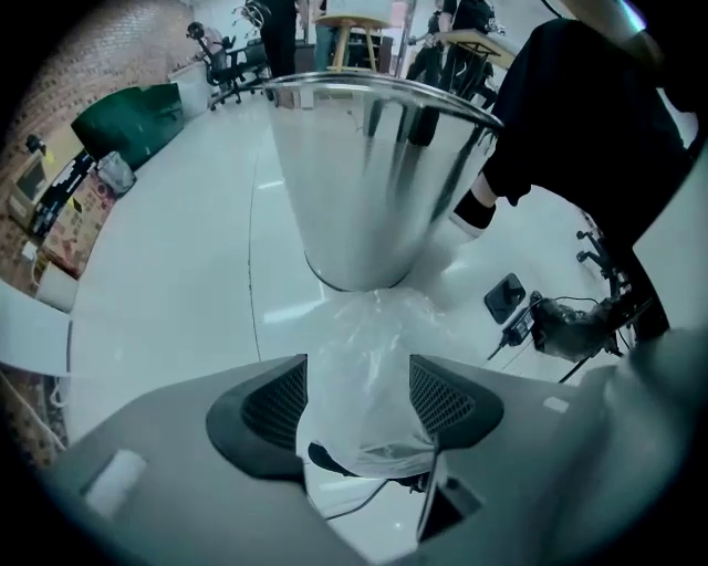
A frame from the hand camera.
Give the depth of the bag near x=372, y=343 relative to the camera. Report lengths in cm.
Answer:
29.5cm
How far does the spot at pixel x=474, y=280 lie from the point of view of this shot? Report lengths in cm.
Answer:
37.3cm
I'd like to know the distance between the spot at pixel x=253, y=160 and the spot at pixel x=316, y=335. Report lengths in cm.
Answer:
68.4cm
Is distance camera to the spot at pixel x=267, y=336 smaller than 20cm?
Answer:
no
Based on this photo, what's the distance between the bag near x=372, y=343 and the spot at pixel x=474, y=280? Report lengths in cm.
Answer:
30.3cm
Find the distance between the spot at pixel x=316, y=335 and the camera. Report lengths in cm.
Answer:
29.1cm
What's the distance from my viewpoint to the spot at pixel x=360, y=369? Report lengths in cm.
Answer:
27.3cm
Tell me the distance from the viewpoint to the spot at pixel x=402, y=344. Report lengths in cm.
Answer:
29.8cm
